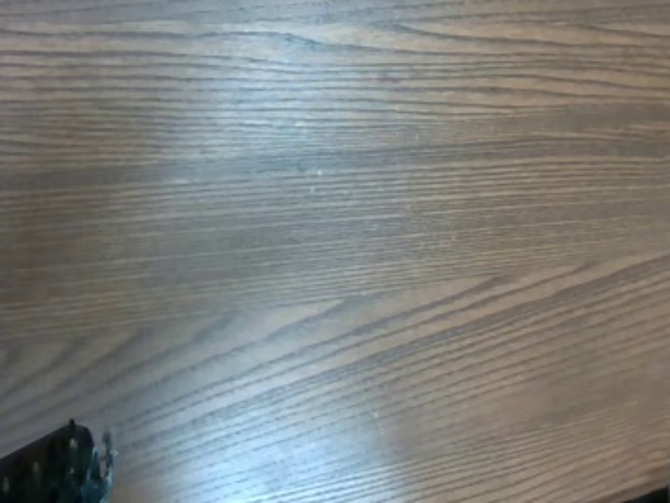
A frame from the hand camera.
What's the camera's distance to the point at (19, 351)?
33.9 cm.
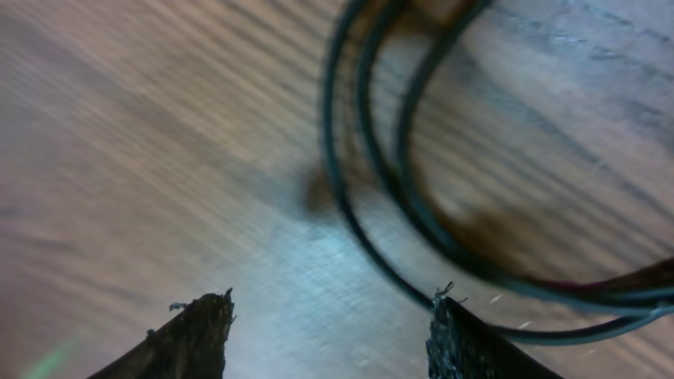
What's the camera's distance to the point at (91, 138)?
13.4 cm.
